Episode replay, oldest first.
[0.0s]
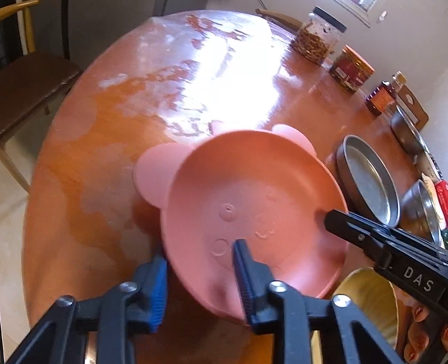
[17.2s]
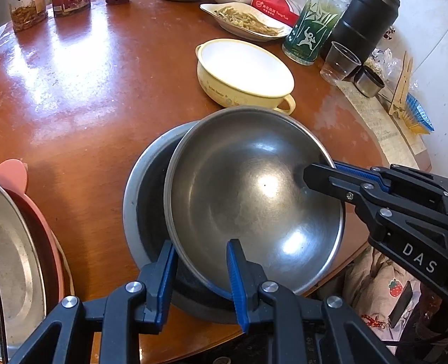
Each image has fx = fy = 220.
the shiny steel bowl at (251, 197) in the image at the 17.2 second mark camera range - 14.9 centimeters.
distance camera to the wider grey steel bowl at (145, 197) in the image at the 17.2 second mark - 12.1 centimeters.
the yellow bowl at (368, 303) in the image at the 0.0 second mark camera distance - 15.4 centimeters.
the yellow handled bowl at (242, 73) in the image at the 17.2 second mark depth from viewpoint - 24.9 centimeters.
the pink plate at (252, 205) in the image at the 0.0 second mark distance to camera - 16.2 centimeters.
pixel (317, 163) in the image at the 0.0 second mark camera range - 17.9 centimeters.
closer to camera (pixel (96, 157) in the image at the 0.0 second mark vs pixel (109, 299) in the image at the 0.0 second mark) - Pixel (109, 299) in the image at the 0.0 second mark.
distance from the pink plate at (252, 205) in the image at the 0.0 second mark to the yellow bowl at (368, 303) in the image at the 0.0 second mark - 16.2 centimeters.
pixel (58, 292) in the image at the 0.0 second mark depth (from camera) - 8.5 centimeters.
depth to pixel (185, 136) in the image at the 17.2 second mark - 11.7 centimeters.
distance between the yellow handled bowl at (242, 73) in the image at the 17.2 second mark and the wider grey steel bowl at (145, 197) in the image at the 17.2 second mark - 20.7 centimeters.
